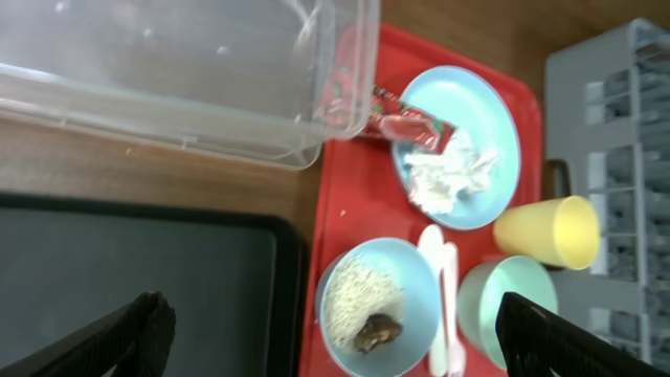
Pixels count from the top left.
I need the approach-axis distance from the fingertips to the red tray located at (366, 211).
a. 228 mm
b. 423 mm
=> a
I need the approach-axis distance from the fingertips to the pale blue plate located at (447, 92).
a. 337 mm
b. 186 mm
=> a
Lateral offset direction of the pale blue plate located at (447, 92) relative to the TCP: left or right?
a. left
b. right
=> b
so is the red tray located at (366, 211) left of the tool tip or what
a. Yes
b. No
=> b
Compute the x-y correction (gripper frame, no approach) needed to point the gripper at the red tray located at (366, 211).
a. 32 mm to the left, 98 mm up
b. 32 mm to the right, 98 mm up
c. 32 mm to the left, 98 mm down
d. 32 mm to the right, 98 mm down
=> d
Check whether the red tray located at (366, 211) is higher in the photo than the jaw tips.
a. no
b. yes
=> b
